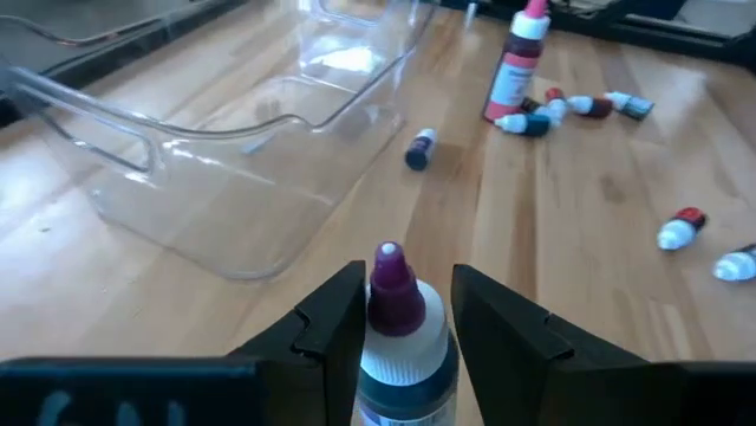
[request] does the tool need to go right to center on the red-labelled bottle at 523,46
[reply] Yes
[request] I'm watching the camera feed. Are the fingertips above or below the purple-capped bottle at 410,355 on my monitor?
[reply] Above
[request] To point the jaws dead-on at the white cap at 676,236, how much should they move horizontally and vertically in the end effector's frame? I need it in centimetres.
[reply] right 18.6, then down 4.3
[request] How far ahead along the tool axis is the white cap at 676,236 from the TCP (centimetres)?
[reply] 13.6
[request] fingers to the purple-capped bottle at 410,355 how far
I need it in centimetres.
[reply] 2.2
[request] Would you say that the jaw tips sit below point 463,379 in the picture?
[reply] No
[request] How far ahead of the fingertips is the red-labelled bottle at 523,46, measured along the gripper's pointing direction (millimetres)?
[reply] 246
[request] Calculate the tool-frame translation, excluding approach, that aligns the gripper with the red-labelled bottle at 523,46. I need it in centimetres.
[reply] right 10.7, then up 7.9
